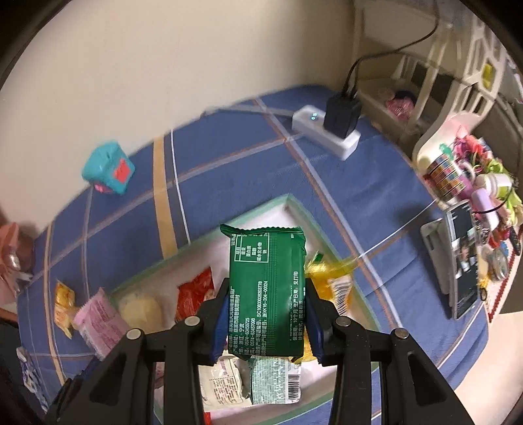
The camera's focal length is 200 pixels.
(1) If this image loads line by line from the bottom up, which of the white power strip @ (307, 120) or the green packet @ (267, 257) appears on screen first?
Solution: the green packet
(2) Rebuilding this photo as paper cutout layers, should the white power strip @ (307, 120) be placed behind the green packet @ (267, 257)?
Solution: yes
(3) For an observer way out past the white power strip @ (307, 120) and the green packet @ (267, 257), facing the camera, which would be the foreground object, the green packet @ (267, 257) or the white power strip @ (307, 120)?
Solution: the white power strip
